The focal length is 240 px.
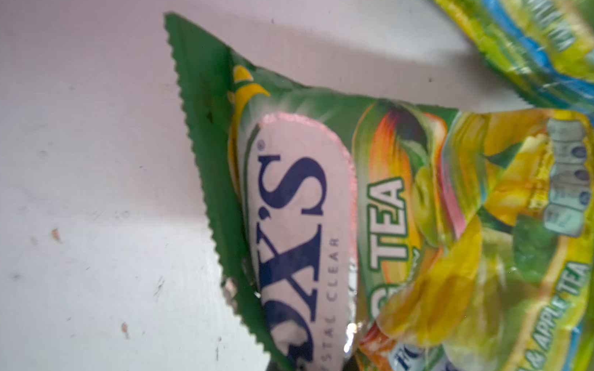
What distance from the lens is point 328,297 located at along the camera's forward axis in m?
0.06

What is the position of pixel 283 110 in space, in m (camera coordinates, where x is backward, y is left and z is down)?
(-0.069, 0.004, -0.020)

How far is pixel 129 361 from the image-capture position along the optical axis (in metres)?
0.15

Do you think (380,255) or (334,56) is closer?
(380,255)

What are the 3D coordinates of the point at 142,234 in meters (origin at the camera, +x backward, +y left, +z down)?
(-0.133, 0.082, 0.025)

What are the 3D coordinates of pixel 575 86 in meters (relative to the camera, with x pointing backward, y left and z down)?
(-0.096, -0.114, -0.038)

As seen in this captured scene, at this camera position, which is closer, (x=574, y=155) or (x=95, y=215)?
(x=574, y=155)

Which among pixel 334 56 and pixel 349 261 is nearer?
pixel 349 261

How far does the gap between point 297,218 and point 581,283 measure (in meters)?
0.11

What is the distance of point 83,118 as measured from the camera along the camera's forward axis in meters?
0.12

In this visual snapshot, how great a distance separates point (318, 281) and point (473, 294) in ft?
0.22

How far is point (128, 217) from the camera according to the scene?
0.431ft

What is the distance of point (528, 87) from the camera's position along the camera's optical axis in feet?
0.35

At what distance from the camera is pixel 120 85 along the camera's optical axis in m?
0.12

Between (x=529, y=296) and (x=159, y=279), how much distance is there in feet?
0.56

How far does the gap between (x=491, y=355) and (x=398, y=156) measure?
0.252 feet

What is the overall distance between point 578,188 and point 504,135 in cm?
3.1

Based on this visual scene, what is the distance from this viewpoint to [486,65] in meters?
0.11

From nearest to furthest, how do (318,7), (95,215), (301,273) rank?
(301,273), (318,7), (95,215)

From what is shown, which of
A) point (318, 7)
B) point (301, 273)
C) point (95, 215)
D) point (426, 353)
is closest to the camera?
point (301, 273)

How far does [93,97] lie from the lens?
118 mm

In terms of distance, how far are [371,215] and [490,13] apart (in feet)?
0.32

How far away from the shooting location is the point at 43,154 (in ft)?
0.41
